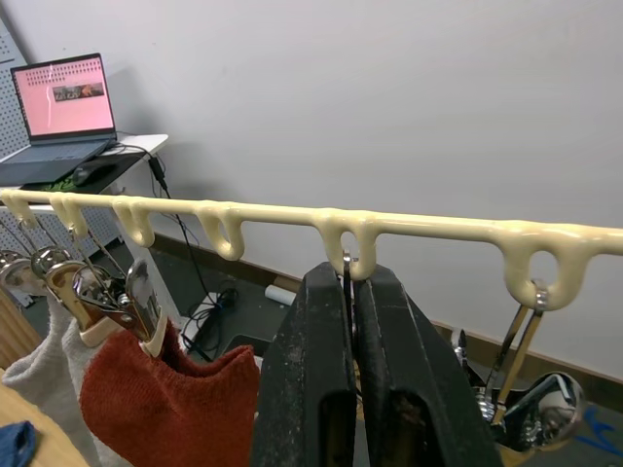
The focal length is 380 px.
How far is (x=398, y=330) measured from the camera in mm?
69

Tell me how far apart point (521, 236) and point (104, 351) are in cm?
15.7

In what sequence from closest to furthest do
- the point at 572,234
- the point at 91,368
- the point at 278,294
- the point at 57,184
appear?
1. the point at 572,234
2. the point at 91,368
3. the point at 57,184
4. the point at 278,294

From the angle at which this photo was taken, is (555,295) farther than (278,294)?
No

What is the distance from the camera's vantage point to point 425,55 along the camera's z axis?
26.53 inches

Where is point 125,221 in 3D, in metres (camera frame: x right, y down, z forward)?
(-0.061, -0.003, 0.120)

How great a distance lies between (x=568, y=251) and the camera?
76mm

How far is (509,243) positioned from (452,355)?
0.027 m

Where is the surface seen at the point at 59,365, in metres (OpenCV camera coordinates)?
(-0.128, 0.067, 0.187)

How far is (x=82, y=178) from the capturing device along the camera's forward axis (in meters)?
0.851

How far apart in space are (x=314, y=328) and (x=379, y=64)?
2.437 feet

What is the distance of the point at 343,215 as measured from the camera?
0.090 metres

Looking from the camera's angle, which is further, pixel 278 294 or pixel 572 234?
pixel 278 294

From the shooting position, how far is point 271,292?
1.203 m

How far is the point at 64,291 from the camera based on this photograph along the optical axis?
0.510 ft

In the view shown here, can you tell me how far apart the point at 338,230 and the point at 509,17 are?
2.192 ft

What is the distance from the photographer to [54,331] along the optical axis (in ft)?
0.587
